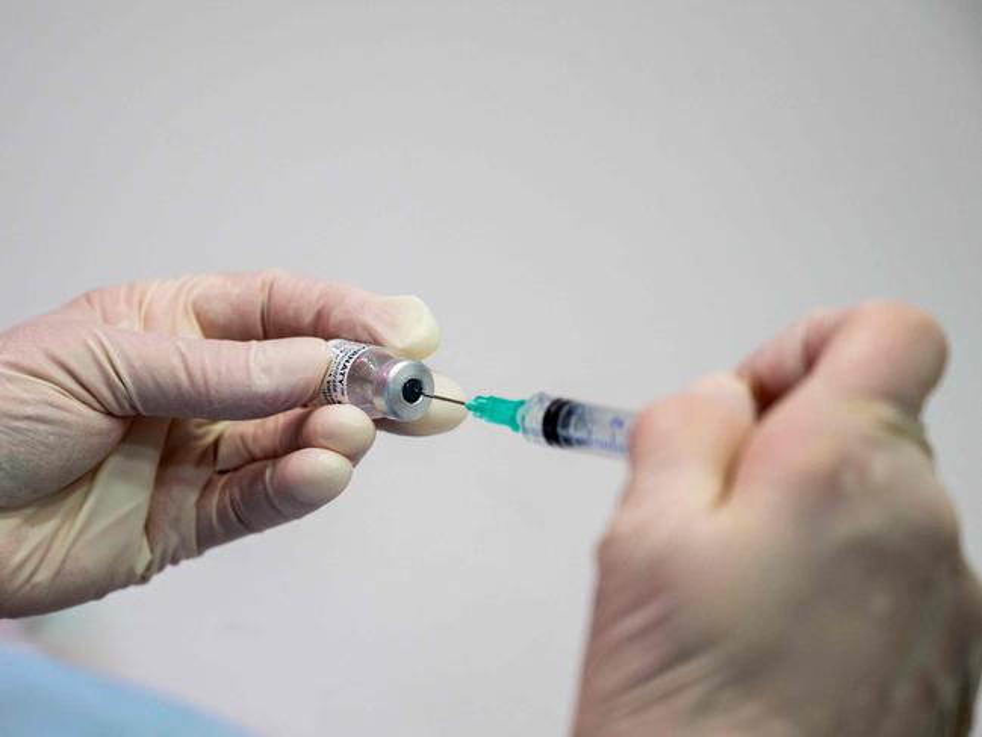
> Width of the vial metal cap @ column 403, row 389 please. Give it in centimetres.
Somewhere near 1.4cm.
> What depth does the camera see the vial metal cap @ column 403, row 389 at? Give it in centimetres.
32.5cm.
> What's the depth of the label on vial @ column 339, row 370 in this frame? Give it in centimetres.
The depth is 33.4cm.
